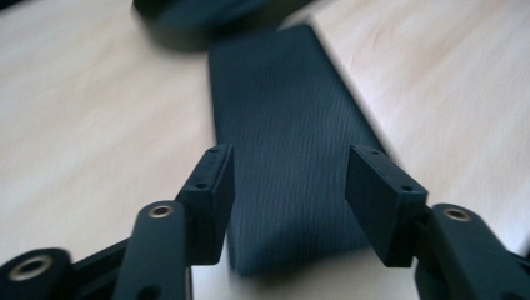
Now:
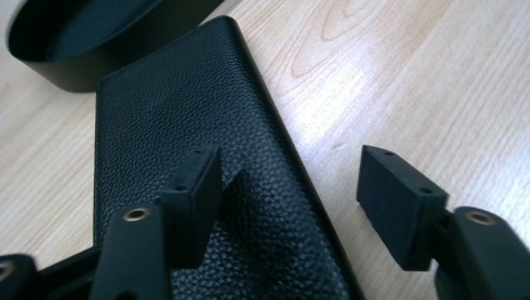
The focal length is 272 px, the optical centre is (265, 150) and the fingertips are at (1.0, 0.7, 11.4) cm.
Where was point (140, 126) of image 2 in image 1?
[241, 84]
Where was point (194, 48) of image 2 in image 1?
[285, 39]
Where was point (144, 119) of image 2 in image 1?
[244, 80]
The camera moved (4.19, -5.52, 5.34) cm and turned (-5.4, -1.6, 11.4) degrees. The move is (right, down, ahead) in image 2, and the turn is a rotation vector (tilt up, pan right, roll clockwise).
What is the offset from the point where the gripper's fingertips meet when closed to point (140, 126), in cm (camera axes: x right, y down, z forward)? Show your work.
In image 1: (241, 84)
Lens distortion: small
Without the rotation = (241, 84) rotated by (5.4, 1.6, -11.4) degrees = (233, 62)
Disparity in x = 233 - 140 = 93 px
Pixels from centre = 233 - 265 = -32 px
Depth = (focal length · move right - pixels from centre · move ahead) / disparity = (272 · 4.19 - (-32) · 5.34) / 93 = (1139.68 - (-170.88)) / 93 = 1310.56 / 93 = 14.1 cm
Right of the camera = (x - centre x) · depth / focal length = (140 - 265) · 14.1 / 272 = -6.5 cm
Down from the camera = (y - centre y) · depth / focal length = (126 - 150) · 14.1 / 272 = -1.2 cm
Offset = (right, down, depth) - fingertips = (-6.5, -1.2, 14.1) - (1.0, 0.7, 11.4) = (-7.5, -1.9, 2.7) cm
Would closing now pinch that exact spot? no
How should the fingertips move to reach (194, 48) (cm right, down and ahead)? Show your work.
In image 1: (285, 39)
Lens distortion: small
Without the rotation = (285, 39) rotated by (5.4, 1.6, -11.4) degrees = (268, 5)
Disparity in x = 268 - 194 = 74 px
Pixels from centre = 268 - 265 = 3 px
Depth = (focal length · move right - pixels from centre · move ahead) / disparity = (272 · 4.19 - 3 · 5.34) / 74 = (1139.68 - 16.02) / 74 = 1123.66 / 74 = 15.2 cm
Right of the camera = (x - centre x) · depth / focal length = (194 - 265) · 15.2 / 272 = -4.0 cm
Down from the camera = (y - centre y) · depth / focal length = (48 - 150) · 15.2 / 272 = -5.7 cm
Offset = (right, down, depth) - fingertips = (-4.0, -5.7, 15.2) - (1.0, 0.7, 11.4) = (-5.0, -6.4, 3.8) cm
Would closing now pinch that exact spot? no
